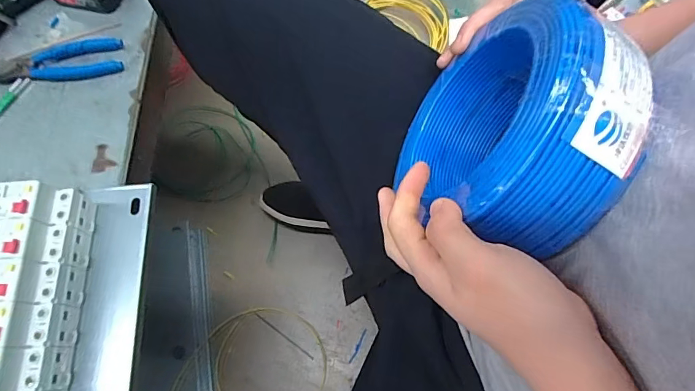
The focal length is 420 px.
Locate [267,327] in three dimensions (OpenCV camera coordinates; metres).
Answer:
(-0.155, 0.258, 0.819)

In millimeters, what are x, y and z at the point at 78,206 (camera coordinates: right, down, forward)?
(-261, 11, 410)

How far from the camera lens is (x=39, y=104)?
1.679 feet

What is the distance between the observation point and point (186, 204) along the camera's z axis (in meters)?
0.904

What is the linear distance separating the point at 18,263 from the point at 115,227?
93 millimetres

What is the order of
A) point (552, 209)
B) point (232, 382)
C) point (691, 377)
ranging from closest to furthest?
point (691, 377) < point (552, 209) < point (232, 382)

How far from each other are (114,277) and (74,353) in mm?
76

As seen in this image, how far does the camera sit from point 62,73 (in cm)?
51.8

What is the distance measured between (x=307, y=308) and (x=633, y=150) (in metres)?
0.690

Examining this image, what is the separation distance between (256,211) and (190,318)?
0.251m

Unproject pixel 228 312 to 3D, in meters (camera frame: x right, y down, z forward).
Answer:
(-0.236, 0.233, 0.831)

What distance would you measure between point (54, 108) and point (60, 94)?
2.0 cm

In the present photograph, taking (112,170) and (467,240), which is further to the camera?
(112,170)

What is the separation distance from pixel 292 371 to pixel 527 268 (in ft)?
2.182

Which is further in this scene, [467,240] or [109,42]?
[109,42]

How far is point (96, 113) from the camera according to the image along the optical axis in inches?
19.69

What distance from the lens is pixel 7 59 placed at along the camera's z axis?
52.9cm

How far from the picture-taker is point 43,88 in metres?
0.520

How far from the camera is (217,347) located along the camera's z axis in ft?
2.652

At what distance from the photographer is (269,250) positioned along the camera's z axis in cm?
87.6

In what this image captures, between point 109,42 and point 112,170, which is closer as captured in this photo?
point 112,170

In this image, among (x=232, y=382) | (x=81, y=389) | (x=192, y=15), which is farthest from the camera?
(x=232, y=382)

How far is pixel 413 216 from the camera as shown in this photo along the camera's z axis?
28.9 cm
